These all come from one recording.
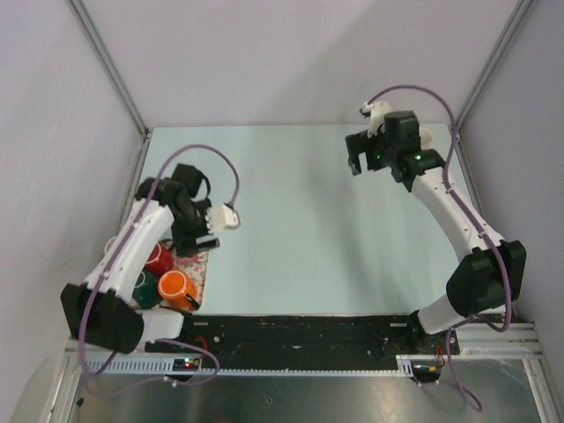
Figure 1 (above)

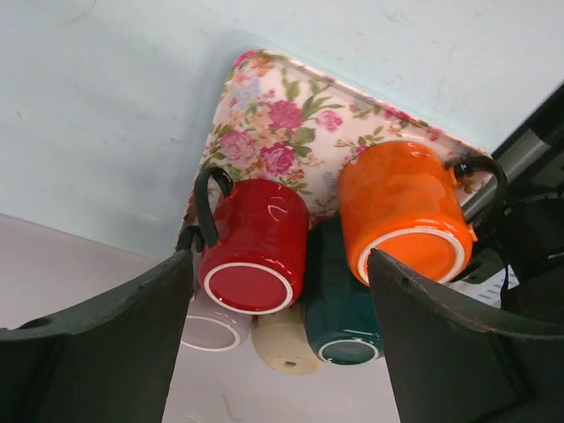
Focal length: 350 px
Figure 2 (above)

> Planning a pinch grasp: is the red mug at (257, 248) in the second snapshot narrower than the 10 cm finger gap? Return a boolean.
True
